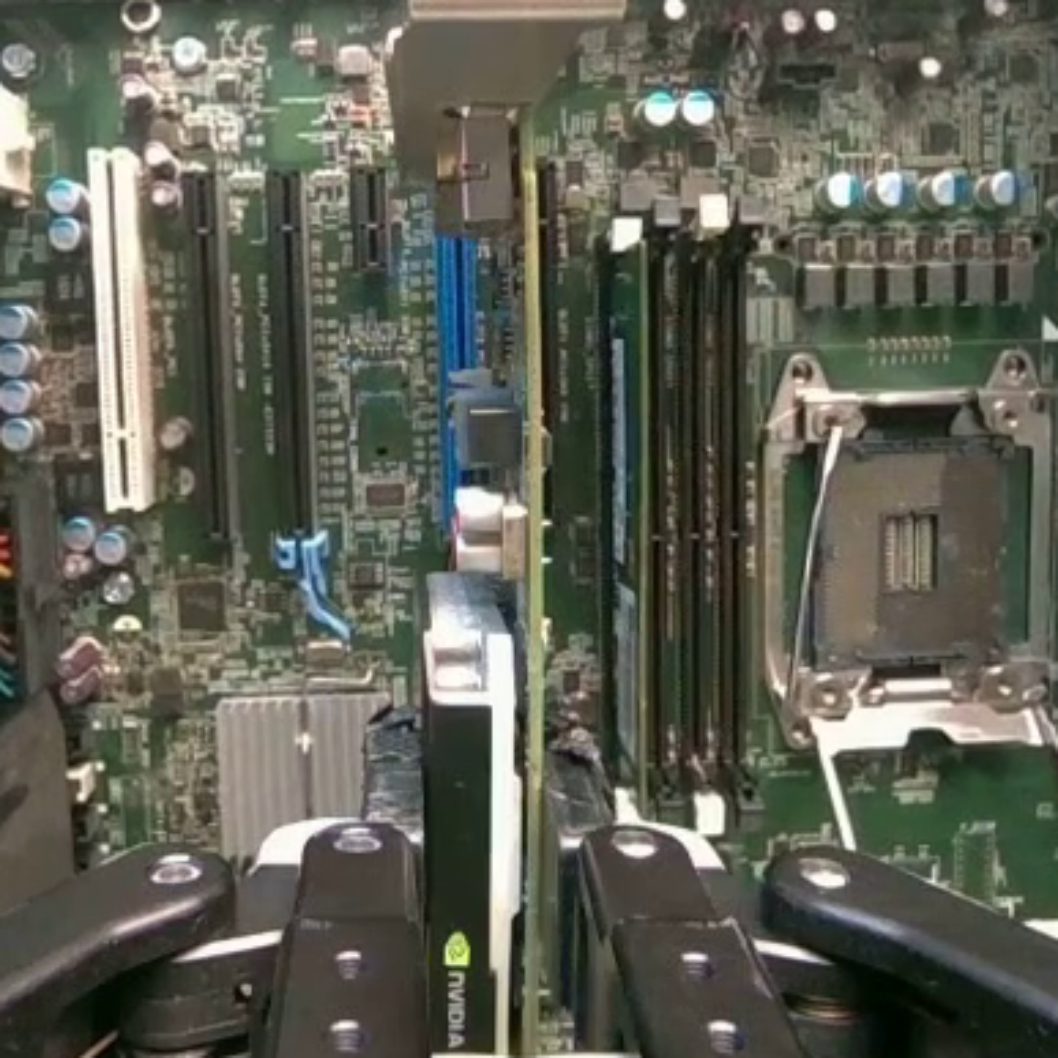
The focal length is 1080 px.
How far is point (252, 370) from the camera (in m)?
0.27
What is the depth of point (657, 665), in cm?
27.6
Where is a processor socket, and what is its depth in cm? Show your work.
Location: (906, 553)
Edge pixels: (903, 388), (907, 699)
Size in the image = √((907 - 903)² + (699 - 388)²) = 311 px
Actual size ≈ 8.1 cm
Distance from the camera = focal length × actual size / size in the image = 1080 × 8.1 / 311 = 28.1 cm
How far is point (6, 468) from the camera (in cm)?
26.8
